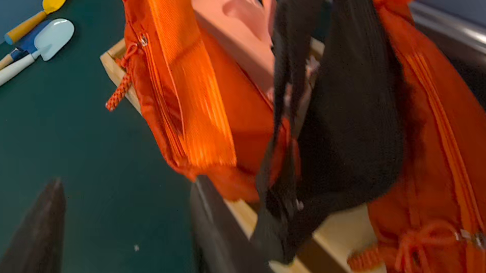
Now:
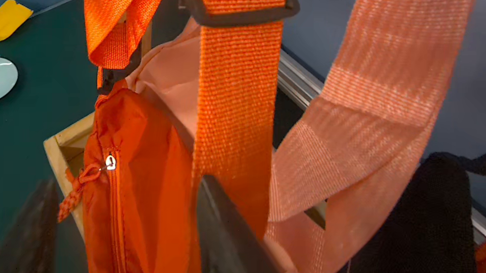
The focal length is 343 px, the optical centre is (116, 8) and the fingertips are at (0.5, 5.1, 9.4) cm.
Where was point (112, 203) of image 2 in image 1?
[149, 64]
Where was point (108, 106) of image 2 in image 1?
[132, 0]
